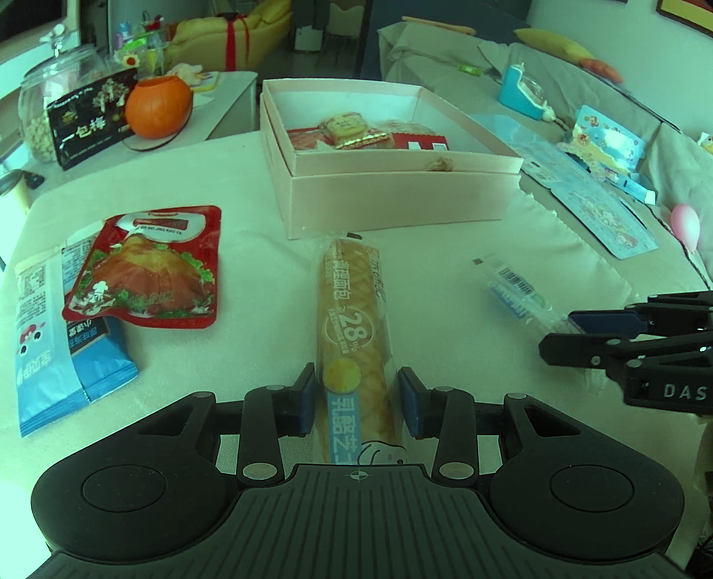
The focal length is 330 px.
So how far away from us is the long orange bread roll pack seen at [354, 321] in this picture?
14.8cm
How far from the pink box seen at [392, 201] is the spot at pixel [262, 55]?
189.9cm
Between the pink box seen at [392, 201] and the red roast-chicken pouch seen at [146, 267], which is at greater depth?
The pink box
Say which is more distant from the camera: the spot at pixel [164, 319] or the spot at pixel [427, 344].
The spot at pixel [427, 344]
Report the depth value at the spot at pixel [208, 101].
72.3cm
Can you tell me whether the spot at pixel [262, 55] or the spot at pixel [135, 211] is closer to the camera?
The spot at pixel [135, 211]
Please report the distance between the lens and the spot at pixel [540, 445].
6.3cm
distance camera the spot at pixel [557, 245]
27.6cm
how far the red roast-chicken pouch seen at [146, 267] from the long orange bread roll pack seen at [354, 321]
12.9cm
